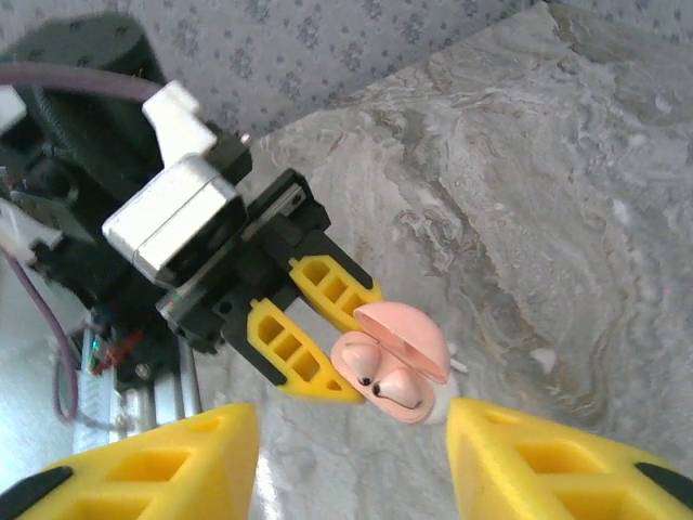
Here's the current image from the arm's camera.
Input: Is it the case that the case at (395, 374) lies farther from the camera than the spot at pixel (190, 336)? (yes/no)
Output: No.
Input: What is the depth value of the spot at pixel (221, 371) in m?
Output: The camera sees the spot at pixel (221, 371) at a depth of 0.42 m.
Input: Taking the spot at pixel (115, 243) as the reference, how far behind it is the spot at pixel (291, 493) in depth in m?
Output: The spot at pixel (291, 493) sits deeper in the scene than the spot at pixel (115, 243), by 0.19 m.
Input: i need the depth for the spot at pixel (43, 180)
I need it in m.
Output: From the viewpoint of this photo, the spot at pixel (43, 180) is 0.24 m away.
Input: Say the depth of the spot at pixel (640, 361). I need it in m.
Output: The photo places the spot at pixel (640, 361) at a depth of 0.32 m.
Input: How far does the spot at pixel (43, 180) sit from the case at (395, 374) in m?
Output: From the case at (395, 374) to the spot at pixel (43, 180) it is 0.22 m.
